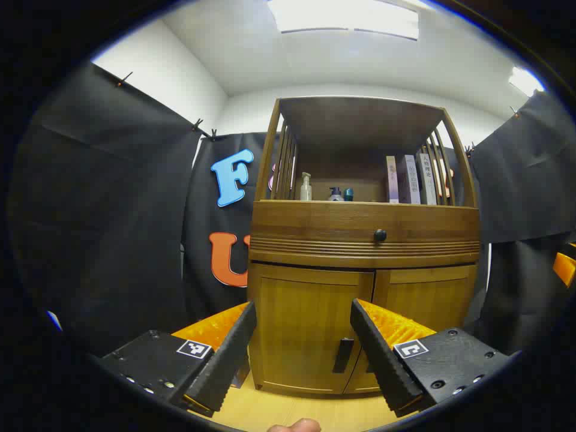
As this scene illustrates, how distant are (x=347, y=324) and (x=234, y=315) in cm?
32.1

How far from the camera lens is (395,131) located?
54.5 centimetres

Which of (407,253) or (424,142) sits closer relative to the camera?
(407,253)

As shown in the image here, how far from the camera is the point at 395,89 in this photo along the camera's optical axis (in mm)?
1365

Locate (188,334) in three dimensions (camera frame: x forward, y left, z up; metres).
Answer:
(0.081, 0.062, -0.078)

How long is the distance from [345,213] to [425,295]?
10.58 inches

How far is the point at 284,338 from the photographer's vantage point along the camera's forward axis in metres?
0.351

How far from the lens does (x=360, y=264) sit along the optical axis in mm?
337

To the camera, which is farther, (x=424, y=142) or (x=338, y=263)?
(x=424, y=142)

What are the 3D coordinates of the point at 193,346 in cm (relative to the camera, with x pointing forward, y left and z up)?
(6.5, 5.0, -7.2)

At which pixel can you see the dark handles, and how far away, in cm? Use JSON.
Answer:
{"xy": [343, 355], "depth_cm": 30.7}

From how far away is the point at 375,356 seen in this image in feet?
0.229

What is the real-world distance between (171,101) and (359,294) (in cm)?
164.5

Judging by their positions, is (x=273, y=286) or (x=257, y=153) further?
(x=257, y=153)

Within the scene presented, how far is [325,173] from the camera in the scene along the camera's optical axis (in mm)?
747

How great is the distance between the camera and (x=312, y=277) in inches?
14.03

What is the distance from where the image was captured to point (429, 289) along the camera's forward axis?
291 millimetres

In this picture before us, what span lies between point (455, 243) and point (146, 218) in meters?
0.991
